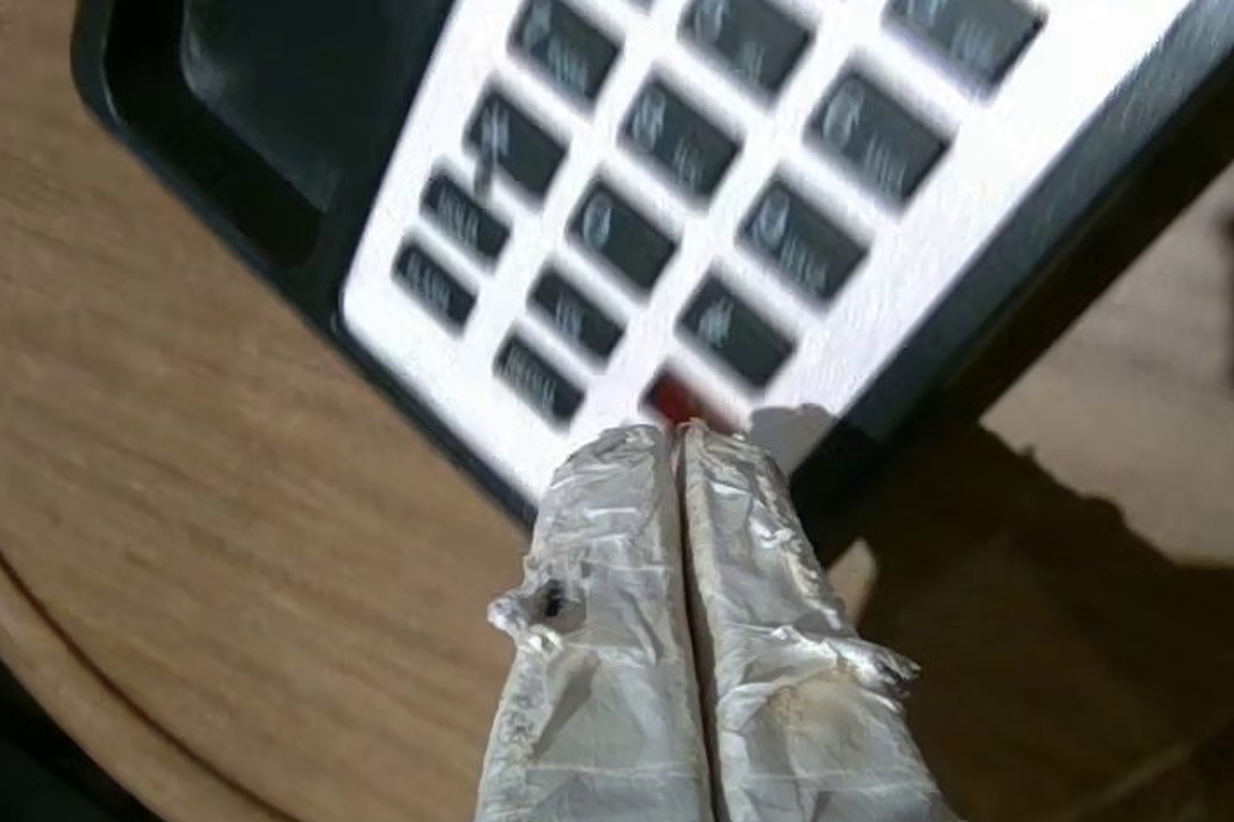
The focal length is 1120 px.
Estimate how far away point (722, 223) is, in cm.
13.6
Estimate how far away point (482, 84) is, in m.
0.146
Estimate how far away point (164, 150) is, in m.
0.189
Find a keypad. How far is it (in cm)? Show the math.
Pixel: (675, 134)
Endpoints: (632, 104), (722, 176)
Span in pixels = √((722 - 632)² + (176 - 104)²) = 115 px
Actual span ≈ 1.4 cm
Distance from the camera = focal length × actual span / span in pixels = 1120 × 1.4 / 115 = 13.6 cm
